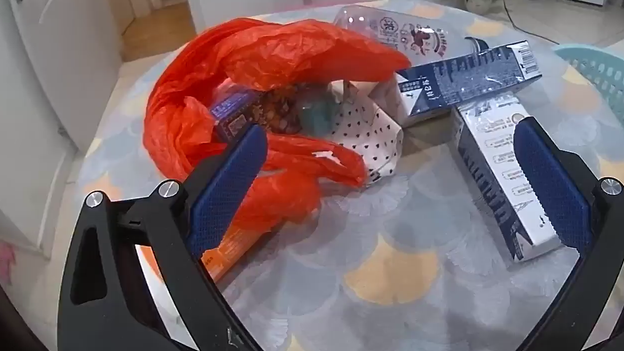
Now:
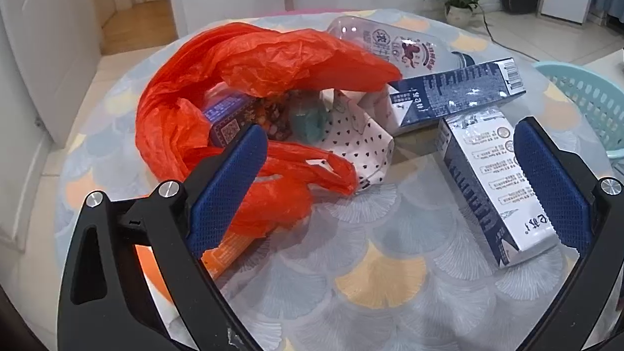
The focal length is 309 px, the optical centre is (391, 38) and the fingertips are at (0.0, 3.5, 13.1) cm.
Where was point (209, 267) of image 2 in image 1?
[214, 264]
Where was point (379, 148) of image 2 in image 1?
[388, 139]
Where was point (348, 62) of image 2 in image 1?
[352, 52]
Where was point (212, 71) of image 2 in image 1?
[217, 67]
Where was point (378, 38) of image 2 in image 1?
[385, 26]
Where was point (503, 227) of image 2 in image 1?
[517, 220]
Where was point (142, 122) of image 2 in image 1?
[150, 121]
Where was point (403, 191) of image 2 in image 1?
[415, 182]
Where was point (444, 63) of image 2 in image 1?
[457, 49]
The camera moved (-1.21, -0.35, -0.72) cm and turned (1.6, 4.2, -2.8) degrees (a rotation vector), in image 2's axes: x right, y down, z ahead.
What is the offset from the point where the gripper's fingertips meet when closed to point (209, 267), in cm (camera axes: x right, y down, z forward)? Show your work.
In image 1: (214, 264)
Lens distortion: too large to triangulate
Depth by eye ≈ 12.3 cm
Right of the camera ≈ -11.0 cm
Down from the camera ≈ 13.9 cm
From the fingertips = (right, down, depth) − fingertips = (-11.0, 13.9, 12.3) − (0.0, 3.5, 13.1) = (-11.0, 10.4, -0.8) cm
Would closing now pinch that exact spot? no
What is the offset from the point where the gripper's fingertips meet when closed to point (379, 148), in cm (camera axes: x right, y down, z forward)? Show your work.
In image 1: (388, 139)
Lens distortion: small
Corrected for the turn = (388, 139) rotated by (-1.6, -4.2, 2.8) degrees = (360, 148)
Parallax in x = 360 − 379 = -19 px
Pixels from centre = 360 − 391 = -31 px
Depth = (focal length × move right − pixels from centre × move ahead) / parallax = (309 × (-1.21) − (-31) × (-0.72)) / (-19) = (-373.89 − 22.32) / (-19) = -396.21 / (-19) = 20.9 cm
Right of the camera ≈ -0.8 cm
Down from the camera ≈ 7.8 cm
From the fingertips = (right, down, depth) − fingertips = (-0.8, 7.8, 20.9) − (0.0, 3.5, 13.1) = (-0.8, 4.3, 7.8) cm
Would closing now pinch that exact spot? no
